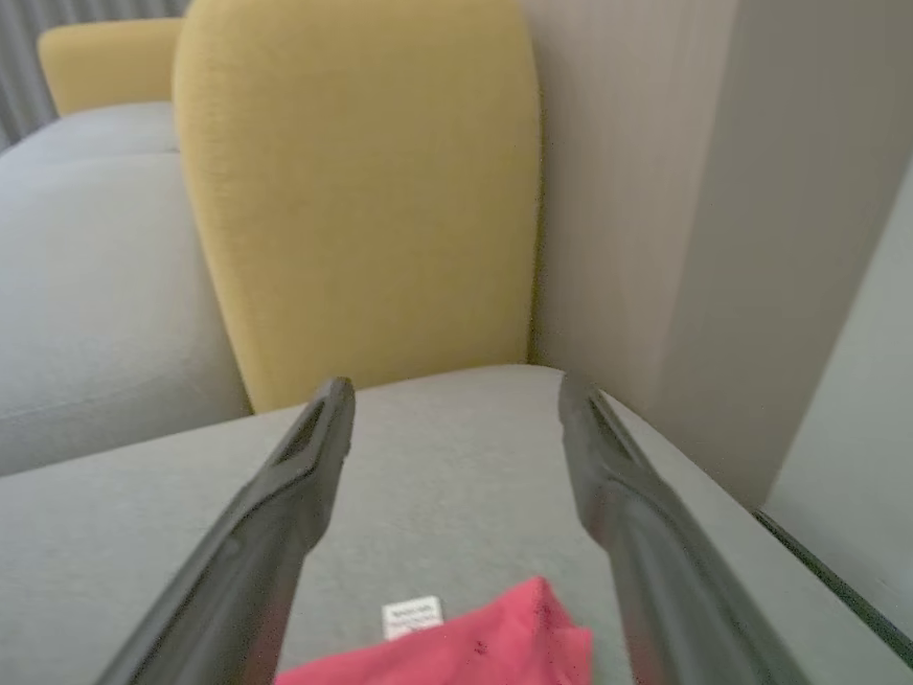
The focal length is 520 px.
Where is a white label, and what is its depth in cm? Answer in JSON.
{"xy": [412, 617], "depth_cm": 23.8}
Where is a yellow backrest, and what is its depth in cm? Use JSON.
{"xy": [355, 173], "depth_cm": 40.0}
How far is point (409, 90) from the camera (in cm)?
38.9
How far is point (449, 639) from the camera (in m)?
0.215
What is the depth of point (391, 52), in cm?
37.4
